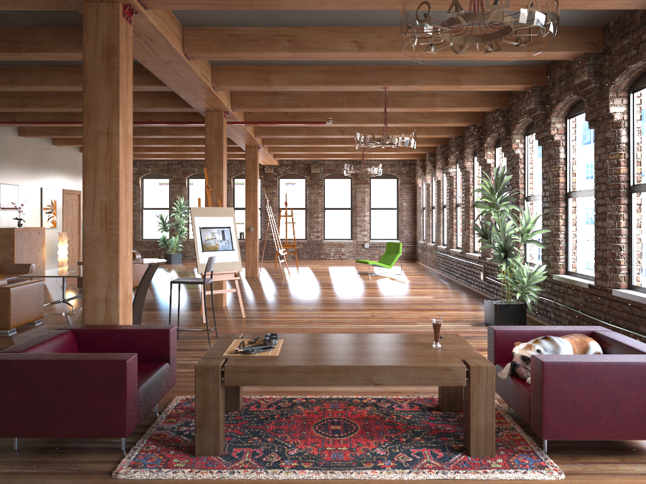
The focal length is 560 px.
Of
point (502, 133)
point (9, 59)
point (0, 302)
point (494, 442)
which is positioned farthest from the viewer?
point (502, 133)

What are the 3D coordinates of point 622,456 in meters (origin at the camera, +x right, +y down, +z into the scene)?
(1.77, 1.42, 3.30)

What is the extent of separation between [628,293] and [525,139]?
3.72 m

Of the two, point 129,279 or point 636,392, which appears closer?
point 636,392

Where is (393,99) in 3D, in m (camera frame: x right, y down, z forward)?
(1.11, -1.81, 8.71)

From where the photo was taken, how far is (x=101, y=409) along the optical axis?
3189mm

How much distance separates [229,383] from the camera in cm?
325

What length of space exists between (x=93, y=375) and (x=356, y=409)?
184 centimetres

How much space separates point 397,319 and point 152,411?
14.1 feet

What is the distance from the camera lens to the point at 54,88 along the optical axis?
7394mm

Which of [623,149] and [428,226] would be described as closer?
[623,149]

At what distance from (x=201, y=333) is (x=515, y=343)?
13.8ft

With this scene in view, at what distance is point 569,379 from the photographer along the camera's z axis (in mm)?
3158

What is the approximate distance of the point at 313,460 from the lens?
10.5 feet

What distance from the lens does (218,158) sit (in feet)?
28.6

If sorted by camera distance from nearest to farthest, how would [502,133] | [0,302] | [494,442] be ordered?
[494,442], [0,302], [502,133]

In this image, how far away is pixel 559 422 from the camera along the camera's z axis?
316 cm

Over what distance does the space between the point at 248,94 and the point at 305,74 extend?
174 centimetres

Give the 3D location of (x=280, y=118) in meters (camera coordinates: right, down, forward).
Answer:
(-0.78, -1.78, 10.18)

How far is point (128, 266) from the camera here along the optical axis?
4499mm

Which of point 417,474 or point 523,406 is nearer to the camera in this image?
point 417,474

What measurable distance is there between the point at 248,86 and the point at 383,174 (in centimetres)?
1123

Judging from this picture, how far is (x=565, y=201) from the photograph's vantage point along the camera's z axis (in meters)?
7.11
